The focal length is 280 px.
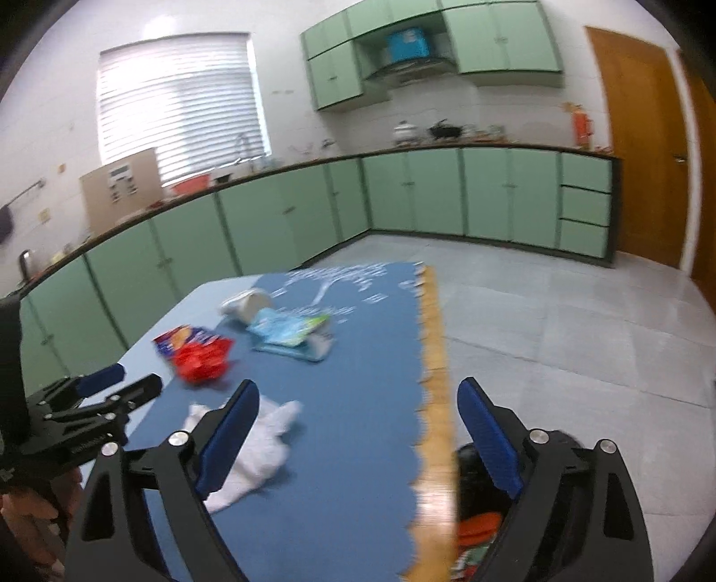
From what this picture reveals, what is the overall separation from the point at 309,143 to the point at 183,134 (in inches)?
49.48

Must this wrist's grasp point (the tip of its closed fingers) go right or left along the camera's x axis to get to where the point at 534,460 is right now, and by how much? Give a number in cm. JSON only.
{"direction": "right", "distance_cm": 4.9}

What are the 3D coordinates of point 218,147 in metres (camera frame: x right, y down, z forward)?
(-1.122, -1.264, 1.734)

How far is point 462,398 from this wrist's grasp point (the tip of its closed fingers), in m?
0.049

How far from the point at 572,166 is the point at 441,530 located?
6.435ft

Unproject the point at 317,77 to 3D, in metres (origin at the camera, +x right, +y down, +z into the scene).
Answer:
(-0.418, -2.305, 2.050)

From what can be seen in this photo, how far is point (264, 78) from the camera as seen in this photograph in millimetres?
1762

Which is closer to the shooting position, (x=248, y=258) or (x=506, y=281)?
(x=506, y=281)

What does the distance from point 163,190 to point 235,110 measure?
1.037 metres

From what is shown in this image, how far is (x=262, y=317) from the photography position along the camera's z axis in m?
0.362

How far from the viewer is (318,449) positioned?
0.206 m

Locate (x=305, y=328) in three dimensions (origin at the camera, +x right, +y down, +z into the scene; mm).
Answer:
(-67, 29, 343)

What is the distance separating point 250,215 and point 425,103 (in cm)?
190.8

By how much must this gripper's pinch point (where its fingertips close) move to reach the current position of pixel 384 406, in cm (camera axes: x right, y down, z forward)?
(2.3, 5.6, 11.1)

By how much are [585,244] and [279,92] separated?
2839 mm

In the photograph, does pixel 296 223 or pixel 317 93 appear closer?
pixel 296 223

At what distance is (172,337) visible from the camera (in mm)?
390

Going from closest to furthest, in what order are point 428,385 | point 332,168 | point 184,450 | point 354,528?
point 184,450 < point 354,528 < point 428,385 < point 332,168

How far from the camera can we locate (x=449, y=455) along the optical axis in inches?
7.53

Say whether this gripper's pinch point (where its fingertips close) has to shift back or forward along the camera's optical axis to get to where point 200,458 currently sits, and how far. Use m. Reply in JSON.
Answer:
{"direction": "back", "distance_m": 0.069}

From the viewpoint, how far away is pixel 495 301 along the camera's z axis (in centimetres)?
124.1

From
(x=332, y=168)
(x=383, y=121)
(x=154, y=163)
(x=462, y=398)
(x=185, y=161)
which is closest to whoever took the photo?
(x=462, y=398)

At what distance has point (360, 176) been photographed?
228.7cm

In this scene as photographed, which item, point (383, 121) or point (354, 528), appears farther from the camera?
point (383, 121)

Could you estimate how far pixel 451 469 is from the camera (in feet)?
0.587

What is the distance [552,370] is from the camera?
2.597 feet

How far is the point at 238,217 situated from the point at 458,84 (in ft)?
7.083
